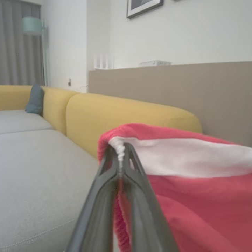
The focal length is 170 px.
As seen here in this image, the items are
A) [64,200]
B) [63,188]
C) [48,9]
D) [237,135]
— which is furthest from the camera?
[48,9]

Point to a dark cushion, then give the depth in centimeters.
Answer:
(35, 99), 214.3 centimeters

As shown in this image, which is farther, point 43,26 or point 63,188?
point 43,26

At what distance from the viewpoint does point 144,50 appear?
1532 millimetres

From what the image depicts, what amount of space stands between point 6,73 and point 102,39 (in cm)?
221.3

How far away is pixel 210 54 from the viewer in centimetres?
109.6

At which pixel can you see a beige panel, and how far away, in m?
(192, 91), 0.892 m

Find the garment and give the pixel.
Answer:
(227, 203)

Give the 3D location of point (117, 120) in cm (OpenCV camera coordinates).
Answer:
(-4.5, -2.6, 88.9)

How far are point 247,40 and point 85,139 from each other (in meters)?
1.12

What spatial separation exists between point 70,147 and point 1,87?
1.93 m

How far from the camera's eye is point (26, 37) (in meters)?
3.09

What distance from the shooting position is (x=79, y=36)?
6.140ft

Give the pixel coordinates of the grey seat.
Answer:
(28, 167)

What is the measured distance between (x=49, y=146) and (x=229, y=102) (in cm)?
100.8

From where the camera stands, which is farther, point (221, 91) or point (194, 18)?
point (194, 18)

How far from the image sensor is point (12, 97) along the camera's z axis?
2.30 metres

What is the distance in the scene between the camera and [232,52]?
3.246 feet

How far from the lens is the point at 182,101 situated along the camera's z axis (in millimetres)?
946

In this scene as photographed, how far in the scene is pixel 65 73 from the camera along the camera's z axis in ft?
7.60

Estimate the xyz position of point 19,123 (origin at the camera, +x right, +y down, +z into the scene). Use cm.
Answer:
(-103.6, -2.6, 161.0)
